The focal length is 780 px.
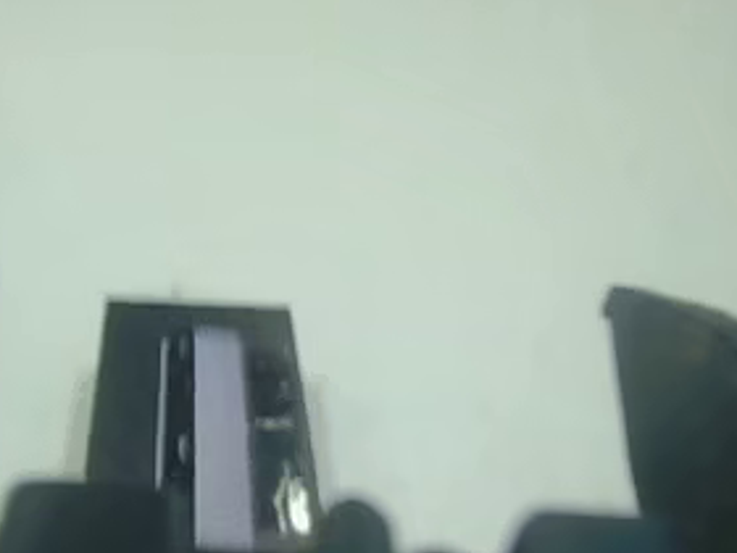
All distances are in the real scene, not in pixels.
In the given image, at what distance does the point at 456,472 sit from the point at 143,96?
0.802 feet

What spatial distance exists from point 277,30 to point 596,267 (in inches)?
9.74

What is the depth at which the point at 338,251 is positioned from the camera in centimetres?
29.5

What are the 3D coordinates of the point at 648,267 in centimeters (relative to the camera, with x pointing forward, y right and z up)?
(33.1, 11.3, 0.3)

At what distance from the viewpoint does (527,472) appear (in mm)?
223

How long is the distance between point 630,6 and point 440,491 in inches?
21.50

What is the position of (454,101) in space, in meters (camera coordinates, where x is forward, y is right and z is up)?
(0.431, 0.044, 0.092)

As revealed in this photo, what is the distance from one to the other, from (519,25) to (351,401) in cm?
40.2

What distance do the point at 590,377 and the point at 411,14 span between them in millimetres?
342

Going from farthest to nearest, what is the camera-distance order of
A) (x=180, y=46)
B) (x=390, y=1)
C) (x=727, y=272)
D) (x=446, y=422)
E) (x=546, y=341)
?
(x=390, y=1) → (x=180, y=46) → (x=727, y=272) → (x=546, y=341) → (x=446, y=422)

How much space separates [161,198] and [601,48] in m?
0.362

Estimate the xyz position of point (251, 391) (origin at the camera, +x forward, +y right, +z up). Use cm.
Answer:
(18.8, -2.9, -2.8)

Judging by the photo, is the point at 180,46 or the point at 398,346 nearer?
the point at 398,346

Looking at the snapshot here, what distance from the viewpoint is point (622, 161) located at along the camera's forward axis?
0.409 m

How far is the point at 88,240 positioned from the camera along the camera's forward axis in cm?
26.9

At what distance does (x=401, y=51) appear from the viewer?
1.564ft

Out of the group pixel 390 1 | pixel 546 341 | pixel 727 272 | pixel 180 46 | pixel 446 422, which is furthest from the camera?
pixel 390 1

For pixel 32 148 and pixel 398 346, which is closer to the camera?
pixel 398 346

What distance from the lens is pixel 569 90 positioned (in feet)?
1.554

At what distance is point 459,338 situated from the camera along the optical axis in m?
0.267

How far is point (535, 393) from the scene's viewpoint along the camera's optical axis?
0.251 meters

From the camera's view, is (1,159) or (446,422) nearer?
(446,422)

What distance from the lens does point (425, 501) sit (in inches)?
8.11
